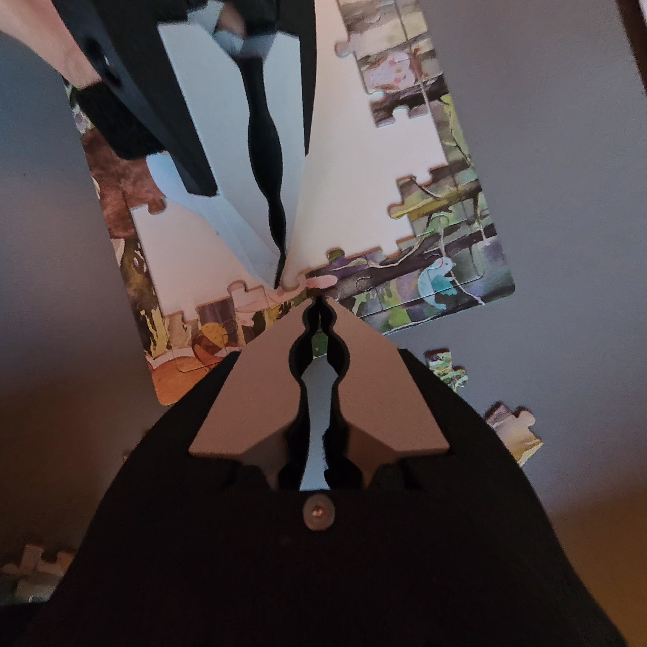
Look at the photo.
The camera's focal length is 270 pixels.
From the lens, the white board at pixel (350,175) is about 16 cm away.
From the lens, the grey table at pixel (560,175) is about 16 cm away.
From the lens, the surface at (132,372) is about 16 cm away.
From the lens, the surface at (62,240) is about 16 cm away.
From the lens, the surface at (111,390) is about 16 cm away.
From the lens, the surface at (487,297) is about 16 cm away.
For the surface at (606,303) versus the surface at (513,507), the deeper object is the surface at (606,303).
